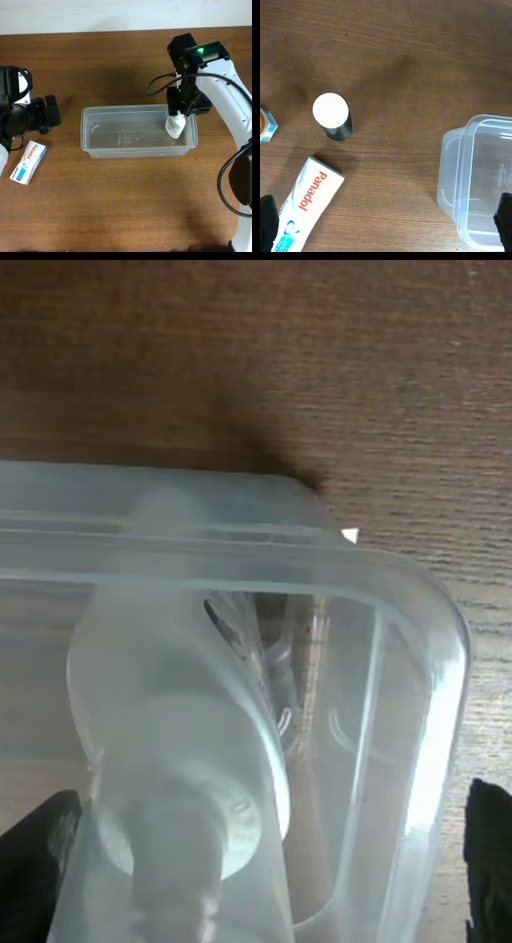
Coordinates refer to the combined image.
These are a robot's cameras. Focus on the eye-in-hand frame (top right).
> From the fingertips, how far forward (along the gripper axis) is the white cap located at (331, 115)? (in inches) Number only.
4.3
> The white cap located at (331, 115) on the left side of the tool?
Yes
